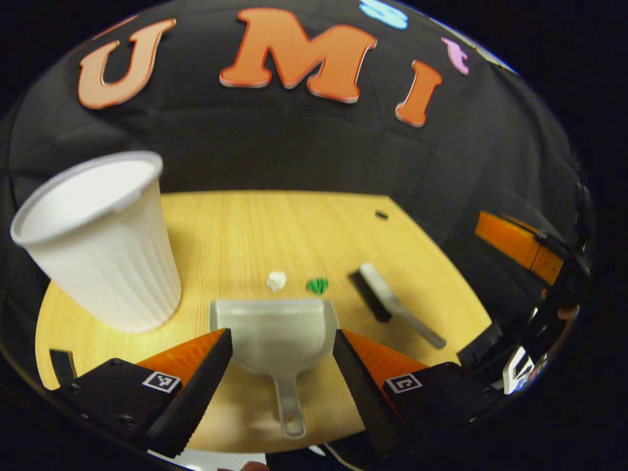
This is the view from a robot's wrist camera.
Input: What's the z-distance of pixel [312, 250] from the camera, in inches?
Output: 18.0 in.
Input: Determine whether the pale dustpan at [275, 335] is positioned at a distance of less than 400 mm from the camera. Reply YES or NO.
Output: YES.
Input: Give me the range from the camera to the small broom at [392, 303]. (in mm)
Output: 339 mm.
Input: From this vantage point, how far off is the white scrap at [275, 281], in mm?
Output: 346 mm.
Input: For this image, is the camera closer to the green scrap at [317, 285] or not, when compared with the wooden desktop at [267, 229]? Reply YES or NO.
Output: YES.
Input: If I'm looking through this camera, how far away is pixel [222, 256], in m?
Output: 0.388 m.
